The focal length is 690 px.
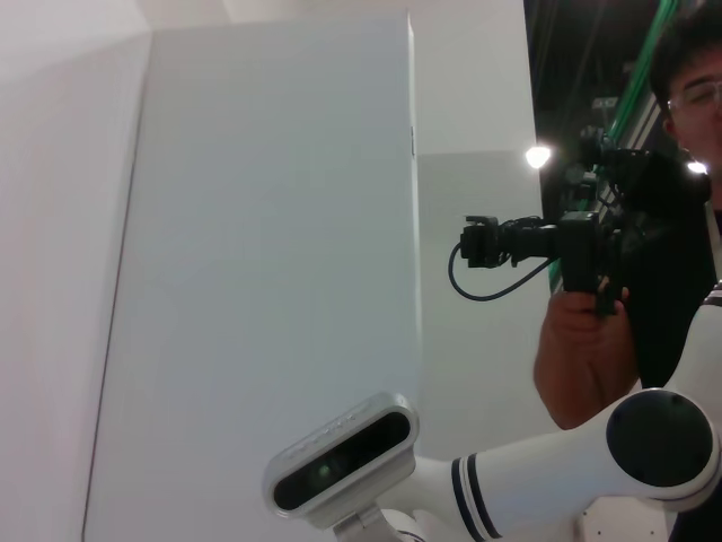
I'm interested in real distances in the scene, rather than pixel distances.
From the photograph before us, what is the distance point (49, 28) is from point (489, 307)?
125.9cm

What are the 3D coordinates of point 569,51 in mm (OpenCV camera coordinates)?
(1193, -1236, 3841)

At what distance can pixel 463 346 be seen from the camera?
1.729 m

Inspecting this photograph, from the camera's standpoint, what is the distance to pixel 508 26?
79.55 inches

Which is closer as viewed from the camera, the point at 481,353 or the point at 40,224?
the point at 40,224

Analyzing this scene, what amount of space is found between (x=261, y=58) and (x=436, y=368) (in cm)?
98.6

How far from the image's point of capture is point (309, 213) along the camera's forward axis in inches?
34.37

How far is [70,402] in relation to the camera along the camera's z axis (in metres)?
0.763

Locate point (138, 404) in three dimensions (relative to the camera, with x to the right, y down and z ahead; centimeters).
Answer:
(-25.5, 15.5, 82.0)

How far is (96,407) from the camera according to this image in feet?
2.671

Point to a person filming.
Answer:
[581, 356]

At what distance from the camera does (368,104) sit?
3.011 feet

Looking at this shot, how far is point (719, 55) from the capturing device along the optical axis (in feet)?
2.543

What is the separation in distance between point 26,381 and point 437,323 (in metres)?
1.192

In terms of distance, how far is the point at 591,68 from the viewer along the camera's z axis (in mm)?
3893

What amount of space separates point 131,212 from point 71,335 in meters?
0.200

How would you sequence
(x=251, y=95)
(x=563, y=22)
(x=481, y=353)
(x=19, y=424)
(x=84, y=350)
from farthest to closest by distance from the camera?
1. (x=563, y=22)
2. (x=481, y=353)
3. (x=251, y=95)
4. (x=84, y=350)
5. (x=19, y=424)

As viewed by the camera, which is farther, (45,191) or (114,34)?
(114,34)

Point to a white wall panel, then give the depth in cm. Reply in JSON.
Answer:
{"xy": [271, 225], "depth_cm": 87.3}
